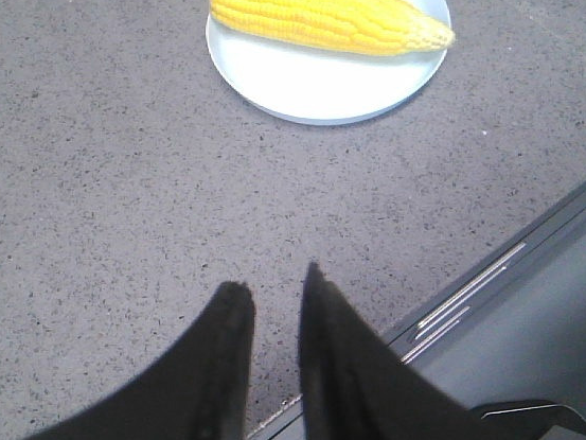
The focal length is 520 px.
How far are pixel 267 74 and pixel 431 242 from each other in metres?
0.173

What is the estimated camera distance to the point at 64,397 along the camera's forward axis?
0.968ft

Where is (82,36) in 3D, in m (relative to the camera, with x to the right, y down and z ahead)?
(-0.174, -0.152, 0.422)

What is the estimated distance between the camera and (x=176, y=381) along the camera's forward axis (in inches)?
3.00

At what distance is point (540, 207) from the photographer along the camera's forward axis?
336 mm

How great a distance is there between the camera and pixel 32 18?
1.424 feet

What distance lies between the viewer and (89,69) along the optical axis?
1.330ft

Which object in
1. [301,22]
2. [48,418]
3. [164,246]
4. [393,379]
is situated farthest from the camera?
[301,22]

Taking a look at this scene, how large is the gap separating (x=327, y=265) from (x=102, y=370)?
5.72 inches

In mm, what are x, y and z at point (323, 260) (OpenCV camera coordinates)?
(19, 25, 326)

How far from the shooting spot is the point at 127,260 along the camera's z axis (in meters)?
0.331

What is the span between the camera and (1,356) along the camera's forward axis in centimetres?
30.7

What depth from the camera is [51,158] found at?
368 mm

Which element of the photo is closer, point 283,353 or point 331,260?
point 283,353

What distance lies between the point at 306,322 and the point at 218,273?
21.6 centimetres

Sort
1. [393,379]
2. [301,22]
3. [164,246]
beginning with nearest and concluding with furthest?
[393,379] → [164,246] → [301,22]

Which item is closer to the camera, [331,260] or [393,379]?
[393,379]

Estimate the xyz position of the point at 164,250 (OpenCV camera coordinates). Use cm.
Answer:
(-8.2, 2.0, 33.3)

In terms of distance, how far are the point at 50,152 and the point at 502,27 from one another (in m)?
0.355

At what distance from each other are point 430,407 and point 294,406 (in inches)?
9.08

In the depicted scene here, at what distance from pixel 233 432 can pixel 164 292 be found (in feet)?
0.791

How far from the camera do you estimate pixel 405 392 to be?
0.076 meters

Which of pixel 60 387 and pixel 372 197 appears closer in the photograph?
pixel 60 387
